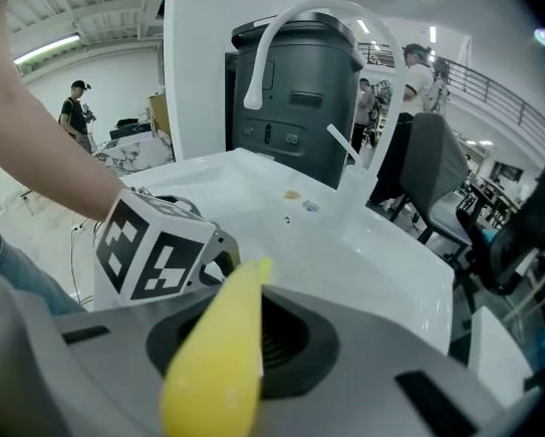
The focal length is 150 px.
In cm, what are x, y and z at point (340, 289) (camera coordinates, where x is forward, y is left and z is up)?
(27.9, -13.7, -14.0)

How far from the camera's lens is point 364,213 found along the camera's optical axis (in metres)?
0.30

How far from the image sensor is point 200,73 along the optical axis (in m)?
0.44

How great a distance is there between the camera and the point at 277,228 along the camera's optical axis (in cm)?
36.5

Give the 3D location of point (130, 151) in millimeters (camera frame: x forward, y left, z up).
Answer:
(590, 795, 385)

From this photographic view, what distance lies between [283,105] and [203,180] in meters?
0.43

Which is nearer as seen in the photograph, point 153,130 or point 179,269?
point 179,269

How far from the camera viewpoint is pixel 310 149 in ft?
1.88

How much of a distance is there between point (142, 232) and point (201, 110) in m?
0.73

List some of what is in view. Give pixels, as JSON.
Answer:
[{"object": "yellow handle", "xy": [219, 369]}]

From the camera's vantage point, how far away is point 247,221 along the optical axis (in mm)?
383

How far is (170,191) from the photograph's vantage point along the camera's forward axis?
0.35 m

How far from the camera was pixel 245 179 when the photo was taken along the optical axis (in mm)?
408

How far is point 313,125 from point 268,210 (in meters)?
0.40

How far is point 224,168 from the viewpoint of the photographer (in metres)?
0.46

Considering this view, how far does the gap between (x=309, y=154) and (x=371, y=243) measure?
44.8 centimetres

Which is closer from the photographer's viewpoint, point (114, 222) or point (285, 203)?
point (114, 222)

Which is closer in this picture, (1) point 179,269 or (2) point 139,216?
(2) point 139,216
